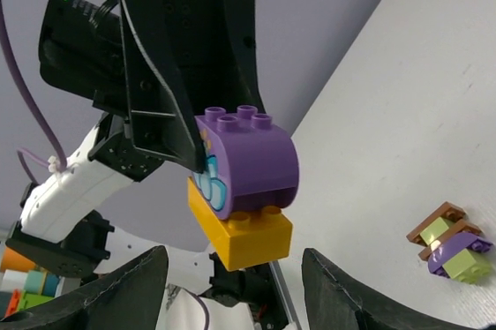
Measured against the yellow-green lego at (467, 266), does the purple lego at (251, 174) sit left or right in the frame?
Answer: left
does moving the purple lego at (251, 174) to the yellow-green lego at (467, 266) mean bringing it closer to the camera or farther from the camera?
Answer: farther
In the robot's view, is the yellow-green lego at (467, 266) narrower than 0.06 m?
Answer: yep
